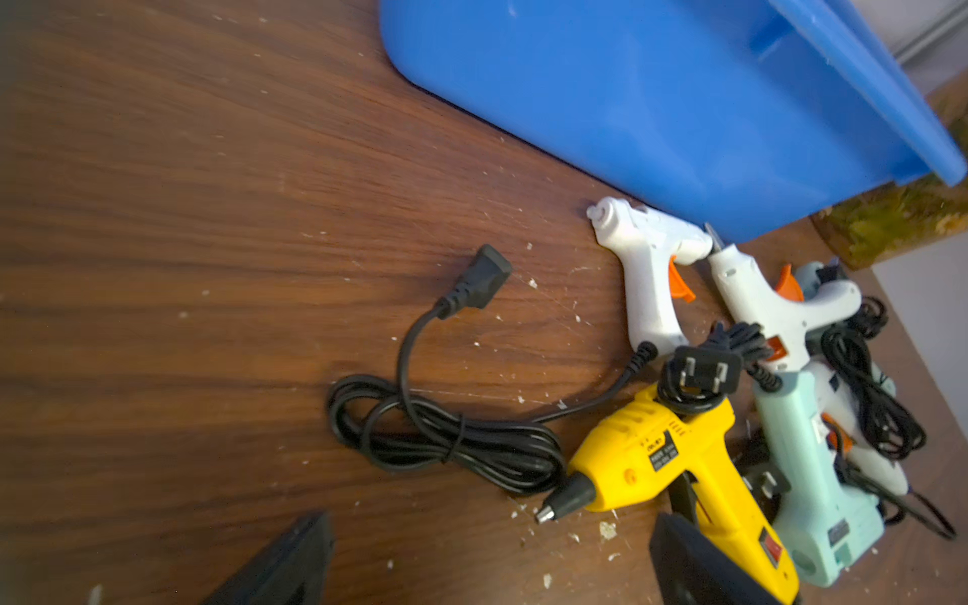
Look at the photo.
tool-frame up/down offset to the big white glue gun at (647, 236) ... 3.7 cm up
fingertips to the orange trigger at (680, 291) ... 13.5 cm right, then 0.2 cm up, then 15.6 cm forward
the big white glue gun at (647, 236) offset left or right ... 10.6 cm right
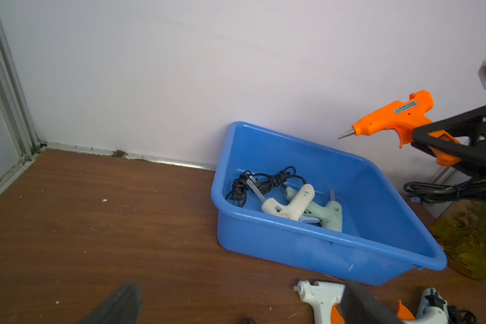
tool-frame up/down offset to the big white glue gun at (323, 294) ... 24.6 cm down
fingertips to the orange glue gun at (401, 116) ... 24.0 cm right, then 0.9 cm up, then 24.4 cm forward
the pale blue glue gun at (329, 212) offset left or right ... 21.1 cm right
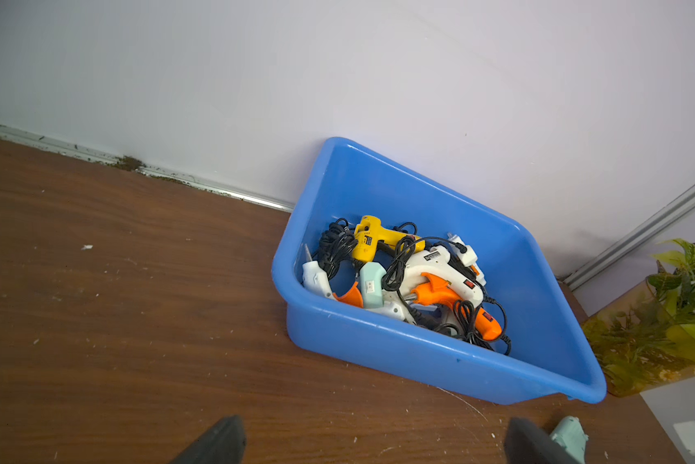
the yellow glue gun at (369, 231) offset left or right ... 0.2 cm right
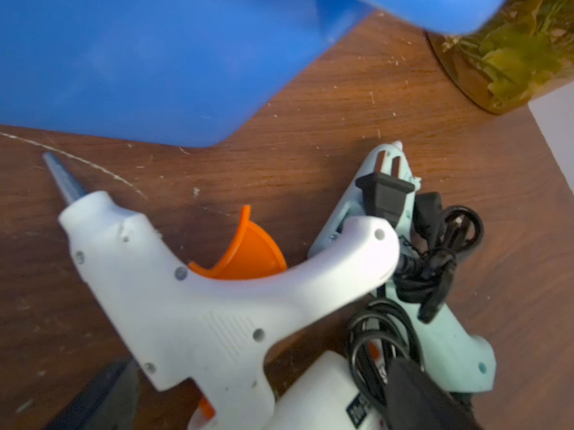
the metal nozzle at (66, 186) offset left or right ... 6.9 cm left
